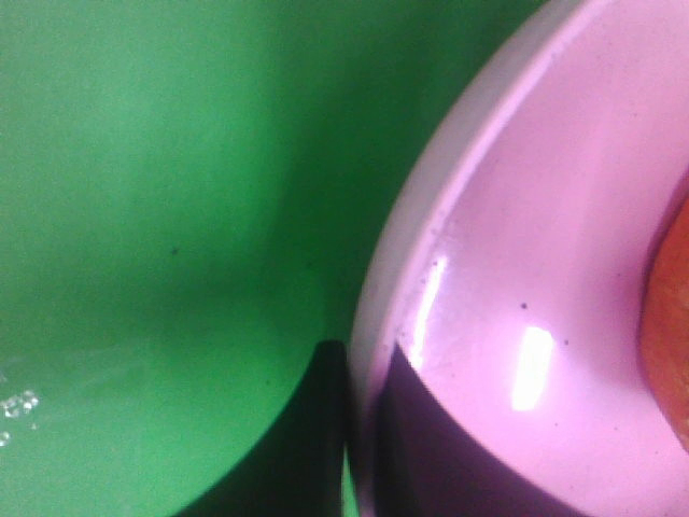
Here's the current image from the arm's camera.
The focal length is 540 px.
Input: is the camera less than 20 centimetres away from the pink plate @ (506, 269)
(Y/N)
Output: Y
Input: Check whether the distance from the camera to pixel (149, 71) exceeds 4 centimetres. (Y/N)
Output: Y
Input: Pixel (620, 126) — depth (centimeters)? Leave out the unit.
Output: 13
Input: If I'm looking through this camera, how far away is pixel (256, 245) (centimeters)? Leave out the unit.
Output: 12
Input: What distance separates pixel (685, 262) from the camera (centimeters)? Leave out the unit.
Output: 14
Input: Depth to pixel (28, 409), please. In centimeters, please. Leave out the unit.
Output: 12
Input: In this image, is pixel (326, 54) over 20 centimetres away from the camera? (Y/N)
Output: N
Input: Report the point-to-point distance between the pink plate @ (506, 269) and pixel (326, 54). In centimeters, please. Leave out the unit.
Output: 7
